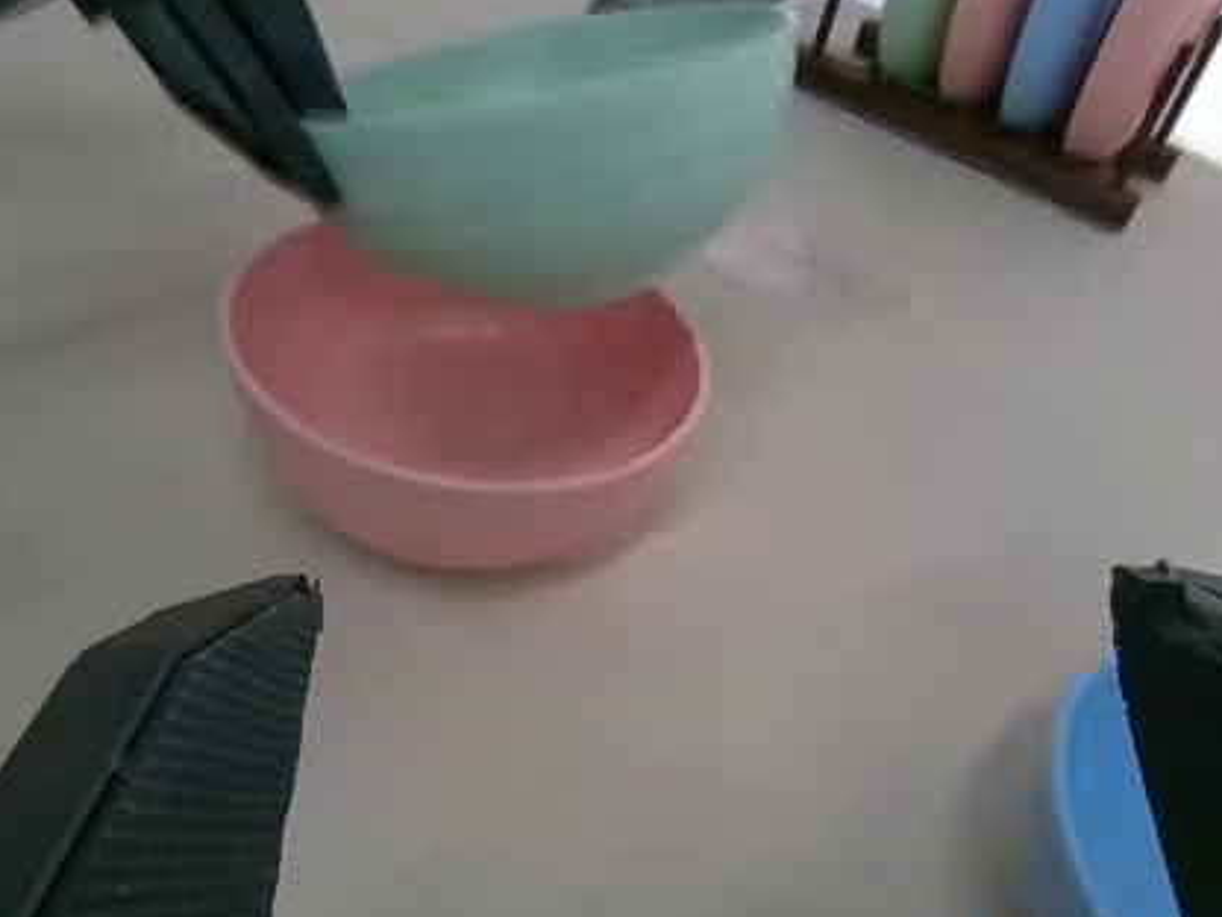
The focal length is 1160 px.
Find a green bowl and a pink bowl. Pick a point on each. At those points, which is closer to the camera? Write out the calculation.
Green bowl: pixel (547, 163), depth ≈ 24.8 cm
Pink bowl: pixel (456, 427), depth ≈ 35.6 cm
Compare the depths: 24.8 < 35.6
Answer: green bowl
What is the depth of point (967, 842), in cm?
28.7
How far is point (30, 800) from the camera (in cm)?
6.4
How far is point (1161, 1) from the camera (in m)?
0.53
